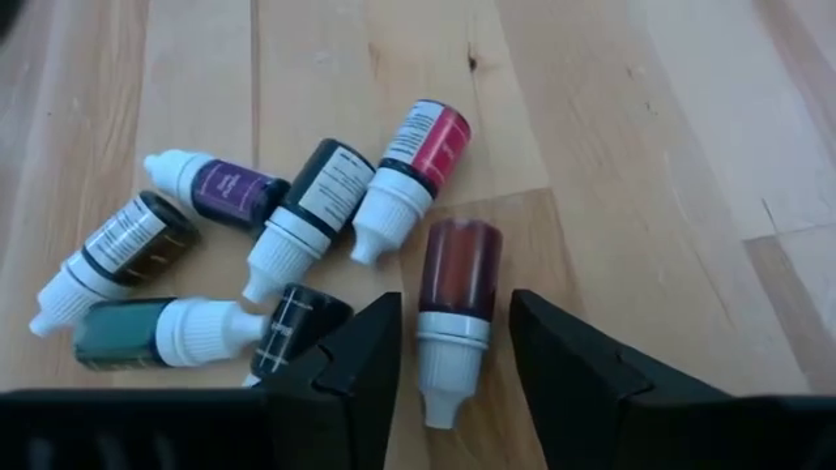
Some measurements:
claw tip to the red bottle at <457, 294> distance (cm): 1.3
